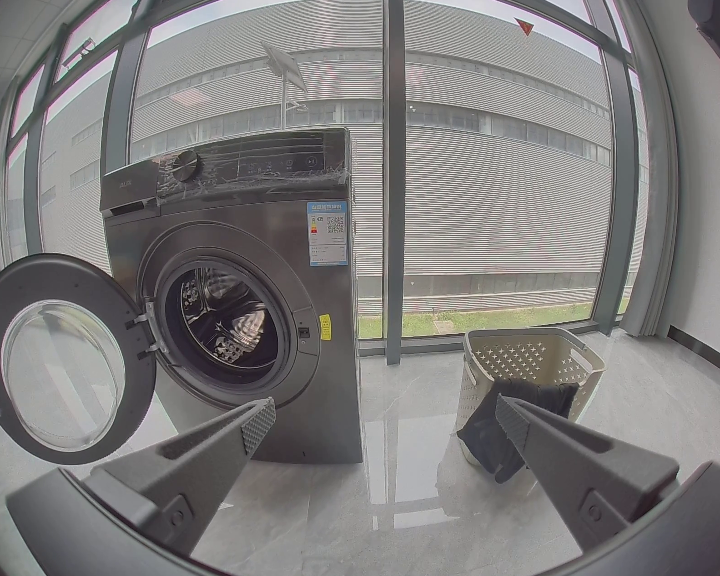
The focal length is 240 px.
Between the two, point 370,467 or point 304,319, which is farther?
point 370,467

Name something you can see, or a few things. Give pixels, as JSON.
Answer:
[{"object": "drum", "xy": [222, 325]}, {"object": "door", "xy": [62, 372]}]

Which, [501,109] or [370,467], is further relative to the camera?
[501,109]

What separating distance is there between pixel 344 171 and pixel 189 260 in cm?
34.7

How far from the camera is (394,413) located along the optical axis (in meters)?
0.80

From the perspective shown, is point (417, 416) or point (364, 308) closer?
point (417, 416)

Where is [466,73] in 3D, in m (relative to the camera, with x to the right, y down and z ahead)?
(0.475, -0.999, 0.783)

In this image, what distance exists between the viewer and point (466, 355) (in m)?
0.60

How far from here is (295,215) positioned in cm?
38.6

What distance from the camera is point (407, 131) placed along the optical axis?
2.931 ft

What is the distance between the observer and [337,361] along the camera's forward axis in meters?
0.48

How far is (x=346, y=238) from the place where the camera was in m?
0.40

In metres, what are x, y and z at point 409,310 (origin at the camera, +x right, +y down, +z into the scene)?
(0.248, 0.113, 1.167)

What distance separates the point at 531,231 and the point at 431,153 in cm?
66.9

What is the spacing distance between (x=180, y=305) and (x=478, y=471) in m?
0.93

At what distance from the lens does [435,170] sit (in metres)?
0.95

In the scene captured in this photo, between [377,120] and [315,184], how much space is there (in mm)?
742

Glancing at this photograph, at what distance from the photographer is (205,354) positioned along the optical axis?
55.8 centimetres
